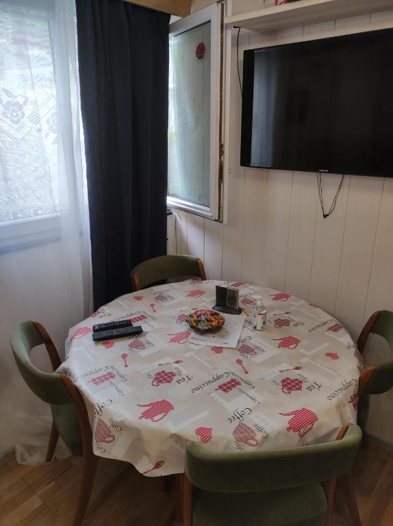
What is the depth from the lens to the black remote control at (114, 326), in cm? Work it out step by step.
Edges: (92, 328), (131, 322)
Actual span parallel to the image plane ≈ 18.6 cm
Span in the image = √((131 − 92)² + (328 − 322)²) = 39 px
Focal length ≈ 400 px
Distance = focal length × actual span ÷ span in the image = 400 × 18.6 ÷ 39 = 190.8 cm
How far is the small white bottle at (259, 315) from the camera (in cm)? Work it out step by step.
Edges: (260, 297), (257, 330)
Actual span parallel to the image plane ≈ 15.6 cm
Span in the image = √((260 − 257)² + (330 − 297)²) = 33 px
Distance = focal length × actual span ÷ span in the image = 400 × 15.6 ÷ 33 = 189.1 cm
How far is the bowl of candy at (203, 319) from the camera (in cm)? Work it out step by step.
Edges: (186, 321), (224, 317)
Actual span parallel to the image plane ≈ 17.3 cm
Span in the image = √((224 − 186)² + (321 − 317)²) = 38 px
Distance = focal length × actual span ÷ span in the image = 400 × 17.3 ÷ 38 = 182.1 cm
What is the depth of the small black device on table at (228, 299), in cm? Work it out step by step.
Edges: (228, 286), (228, 313)
Actual span parallel to the image plane ≈ 14.0 cm
Span in the image = 313 − 286 = 27 px
Distance = focal length × actual span ÷ span in the image = 400 × 14.0 ÷ 27 = 207.4 cm
